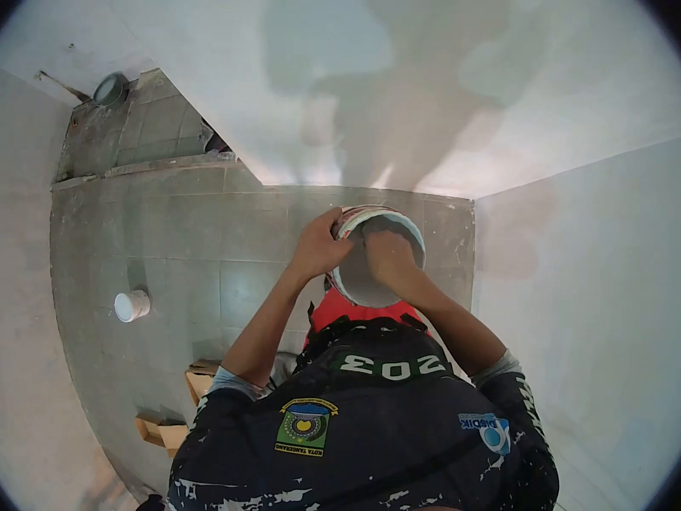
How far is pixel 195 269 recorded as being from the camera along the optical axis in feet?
4.44

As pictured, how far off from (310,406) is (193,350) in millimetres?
1475

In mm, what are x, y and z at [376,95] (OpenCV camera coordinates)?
(84, -362, 510)

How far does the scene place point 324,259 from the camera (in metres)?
0.40

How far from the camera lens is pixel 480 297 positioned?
137.4 centimetres

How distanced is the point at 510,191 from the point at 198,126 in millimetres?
1838

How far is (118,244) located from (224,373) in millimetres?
1652

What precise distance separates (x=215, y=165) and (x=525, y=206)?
1.68 m

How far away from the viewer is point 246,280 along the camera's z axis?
4.555ft

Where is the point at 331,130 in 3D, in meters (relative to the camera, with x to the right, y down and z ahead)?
(-0.024, -0.379, 0.733)

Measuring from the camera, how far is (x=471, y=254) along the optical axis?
1.50m

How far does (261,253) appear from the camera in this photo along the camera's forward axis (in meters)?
1.40

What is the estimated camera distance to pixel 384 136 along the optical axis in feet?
2.44

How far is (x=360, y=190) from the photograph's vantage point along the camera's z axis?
1.47 meters

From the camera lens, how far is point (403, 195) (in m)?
1.43

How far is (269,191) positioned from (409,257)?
117.2 centimetres

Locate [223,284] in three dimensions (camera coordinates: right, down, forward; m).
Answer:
(-0.667, 0.162, 1.382)

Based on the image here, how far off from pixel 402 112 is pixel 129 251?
1.74 metres
